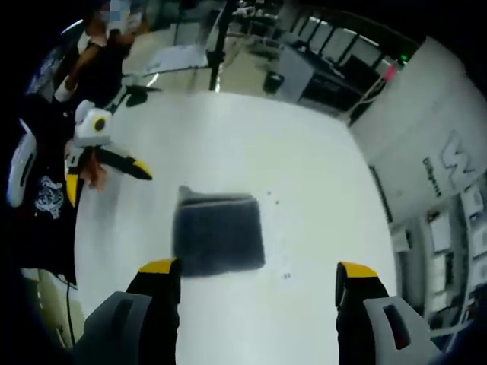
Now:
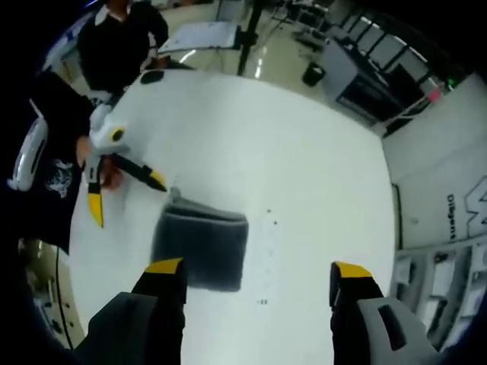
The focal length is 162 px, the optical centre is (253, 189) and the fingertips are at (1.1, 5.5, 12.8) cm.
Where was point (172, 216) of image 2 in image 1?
[188, 206]
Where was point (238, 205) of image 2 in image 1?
[243, 191]
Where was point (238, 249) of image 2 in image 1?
[257, 222]
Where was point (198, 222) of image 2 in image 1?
[214, 206]
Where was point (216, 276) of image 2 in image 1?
[241, 254]
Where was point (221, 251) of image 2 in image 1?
[242, 229]
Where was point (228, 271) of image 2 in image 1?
[251, 246]
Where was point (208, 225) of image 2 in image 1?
[226, 205]
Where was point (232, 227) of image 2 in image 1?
[246, 204]
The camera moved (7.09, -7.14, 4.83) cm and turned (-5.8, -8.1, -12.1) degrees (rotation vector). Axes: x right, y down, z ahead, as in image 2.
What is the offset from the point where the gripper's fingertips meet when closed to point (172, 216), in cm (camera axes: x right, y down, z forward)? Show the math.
Match in image 1: (188, 206)
Lens distortion: too large to triangulate
Depth by eye ≈ 28.6 cm
Right of the camera ≈ -15.9 cm
Down from the camera ≈ 5.2 cm
From the fingertips = (right, down, depth) − fingertips = (-15.9, 5.2, 28.6) − (1.1, 5.5, 12.8) = (-17.0, -0.3, 15.8) cm
Between the fingers? no
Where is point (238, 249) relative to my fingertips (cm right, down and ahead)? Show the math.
Match in image 1: (257, 222)
Lens distortion: too large to triangulate
Depth by eye ≈ 29.1 cm
Right of the camera ≈ -2.8 cm
Down from the camera ≈ 11.4 cm
From the fingertips = (right, down, depth) − fingertips = (-2.8, 11.4, 29.1) − (1.1, 5.5, 12.8) = (-3.9, 5.9, 16.3) cm
Between the fingers? no
